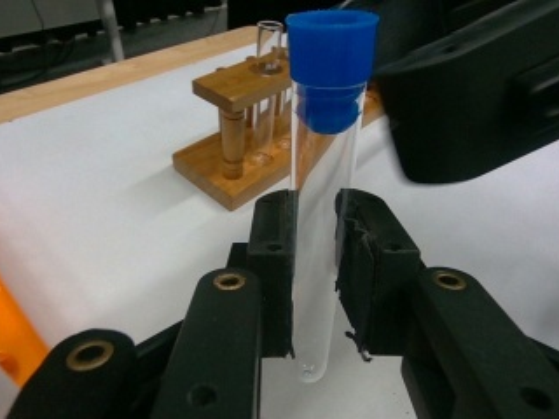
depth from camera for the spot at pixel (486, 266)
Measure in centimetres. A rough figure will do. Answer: 25
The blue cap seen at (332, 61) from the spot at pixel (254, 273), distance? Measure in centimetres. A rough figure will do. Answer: 4
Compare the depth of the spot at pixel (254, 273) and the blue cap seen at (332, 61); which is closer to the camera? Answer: blue cap seen at (332, 61)
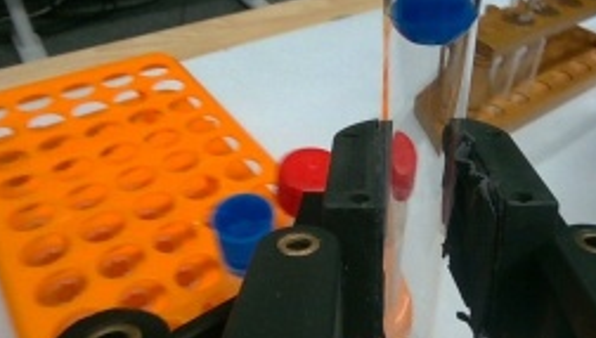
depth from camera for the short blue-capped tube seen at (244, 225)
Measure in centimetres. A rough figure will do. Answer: 14
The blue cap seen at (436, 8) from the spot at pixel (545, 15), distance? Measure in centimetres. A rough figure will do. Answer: 31
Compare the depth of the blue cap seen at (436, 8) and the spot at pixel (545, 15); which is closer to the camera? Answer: blue cap seen at (436, 8)
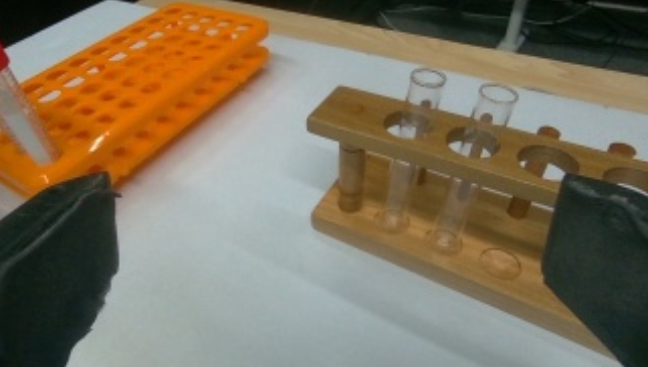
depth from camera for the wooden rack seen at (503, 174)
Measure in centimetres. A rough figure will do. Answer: 18
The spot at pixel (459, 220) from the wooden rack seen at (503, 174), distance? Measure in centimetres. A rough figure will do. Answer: 5
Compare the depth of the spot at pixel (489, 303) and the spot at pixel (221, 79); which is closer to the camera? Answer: spot at pixel (489, 303)
